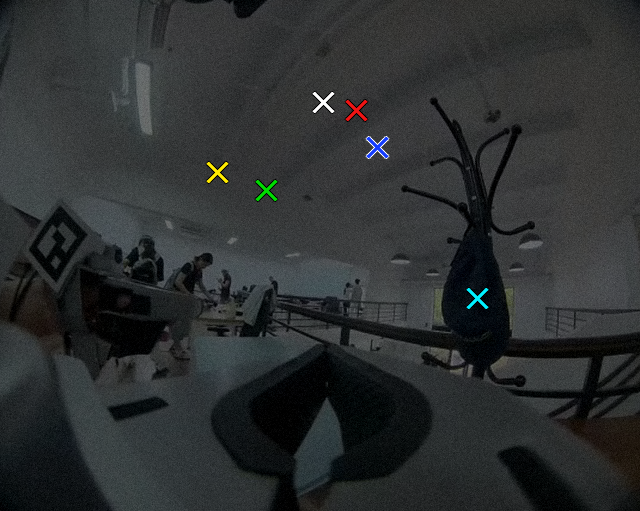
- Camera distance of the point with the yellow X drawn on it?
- 3.47 meters
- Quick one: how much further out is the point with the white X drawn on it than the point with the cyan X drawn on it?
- 1.86 meters
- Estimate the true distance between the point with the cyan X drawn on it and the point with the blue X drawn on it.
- 3.34 meters
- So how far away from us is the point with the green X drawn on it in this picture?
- 4.03 meters
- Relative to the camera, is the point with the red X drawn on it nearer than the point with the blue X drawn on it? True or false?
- true
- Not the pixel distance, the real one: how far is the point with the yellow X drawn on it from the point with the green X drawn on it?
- 1.18 meters
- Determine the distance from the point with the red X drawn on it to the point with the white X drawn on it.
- 0.50 meters
